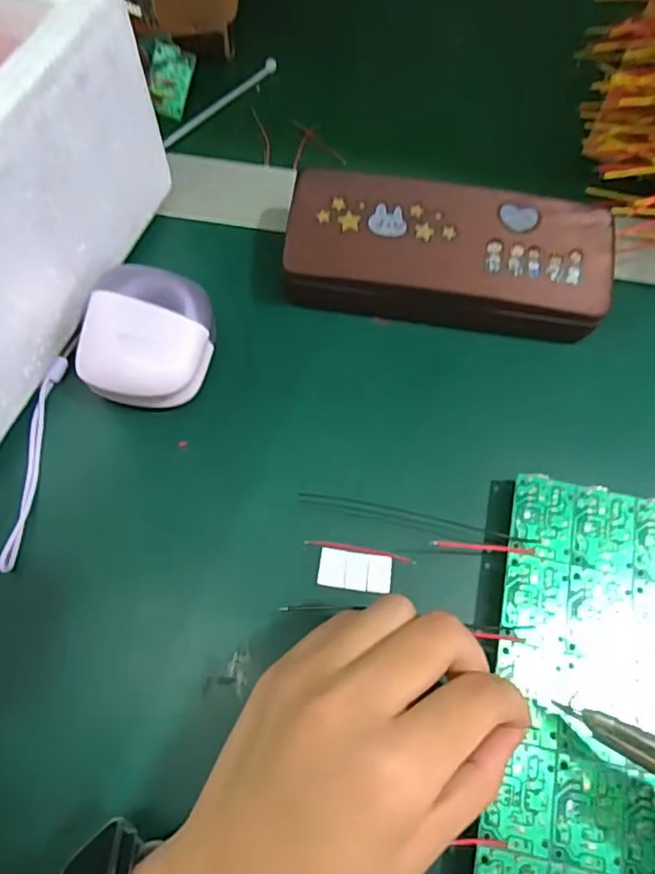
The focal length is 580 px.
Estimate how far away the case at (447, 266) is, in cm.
28.4
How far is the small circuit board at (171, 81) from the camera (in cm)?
34.3
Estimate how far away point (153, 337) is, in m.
0.247
